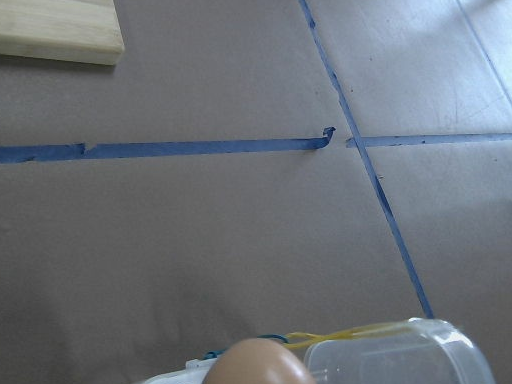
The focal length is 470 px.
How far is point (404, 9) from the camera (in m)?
0.64
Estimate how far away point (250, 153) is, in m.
0.35
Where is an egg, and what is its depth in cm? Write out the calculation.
Pixel: (257, 377)
Endpoints: (206, 376), (310, 376)
Size in the image = 310 - 206 = 104 px
Actual size ≈ 3.5 cm
Distance = focal length * actual size / size in the image = 470 * 3.5 / 104 = 15.8 cm
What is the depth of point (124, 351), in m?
0.24
